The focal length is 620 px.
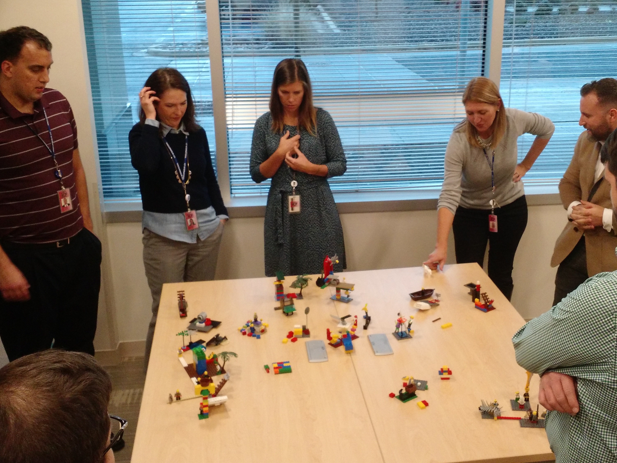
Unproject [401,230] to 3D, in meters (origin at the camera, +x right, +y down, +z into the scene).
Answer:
(0.61, 0.00, 4.07)

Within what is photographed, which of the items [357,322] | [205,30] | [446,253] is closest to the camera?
[357,322]

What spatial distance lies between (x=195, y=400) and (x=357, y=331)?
0.72 meters

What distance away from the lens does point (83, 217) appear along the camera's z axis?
3.27 meters

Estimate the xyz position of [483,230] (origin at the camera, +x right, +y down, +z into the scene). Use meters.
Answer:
(1.02, -0.01, 3.56)

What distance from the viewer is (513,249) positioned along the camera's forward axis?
12.0 feet

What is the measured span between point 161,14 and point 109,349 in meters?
2.07

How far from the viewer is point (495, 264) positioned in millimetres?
3716

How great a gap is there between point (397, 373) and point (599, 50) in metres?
2.91

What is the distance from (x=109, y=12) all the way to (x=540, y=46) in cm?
266

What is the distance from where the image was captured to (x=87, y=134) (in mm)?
3561

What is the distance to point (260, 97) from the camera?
3.88 metres

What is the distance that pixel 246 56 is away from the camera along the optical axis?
12.5 ft

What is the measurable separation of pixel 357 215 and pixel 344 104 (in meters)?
0.72

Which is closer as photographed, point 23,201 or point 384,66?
point 23,201

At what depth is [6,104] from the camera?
277 centimetres

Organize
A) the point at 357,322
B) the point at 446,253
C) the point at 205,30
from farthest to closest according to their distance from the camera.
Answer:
the point at 205,30 > the point at 446,253 > the point at 357,322

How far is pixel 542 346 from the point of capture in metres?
1.39

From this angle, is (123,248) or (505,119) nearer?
(505,119)

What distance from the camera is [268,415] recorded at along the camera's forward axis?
196 centimetres

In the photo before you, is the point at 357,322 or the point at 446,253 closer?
the point at 357,322

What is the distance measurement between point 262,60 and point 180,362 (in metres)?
2.18

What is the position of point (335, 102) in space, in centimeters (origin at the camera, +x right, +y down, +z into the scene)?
(17, -82, 395)
